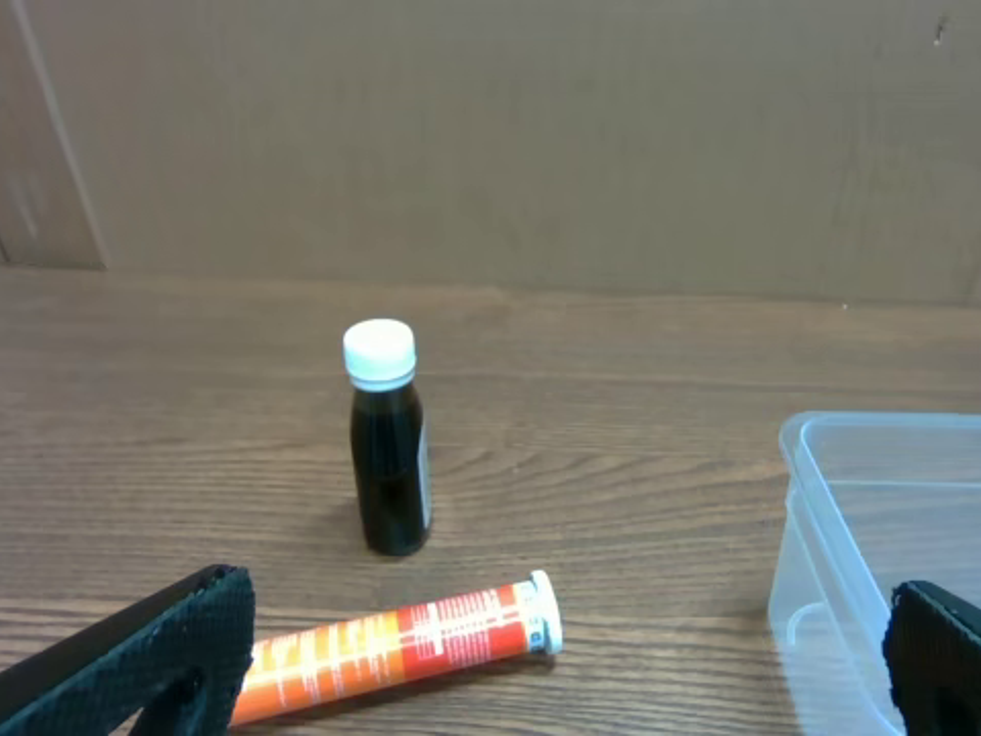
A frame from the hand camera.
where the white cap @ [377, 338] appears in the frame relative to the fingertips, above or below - above
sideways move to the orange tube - 0.08 m left
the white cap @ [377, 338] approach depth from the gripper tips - 0.19 m
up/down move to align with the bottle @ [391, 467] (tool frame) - 0.10 m down
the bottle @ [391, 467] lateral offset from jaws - 0.08 m left
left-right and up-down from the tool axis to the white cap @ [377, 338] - 0.08 m left, then 0.04 m down
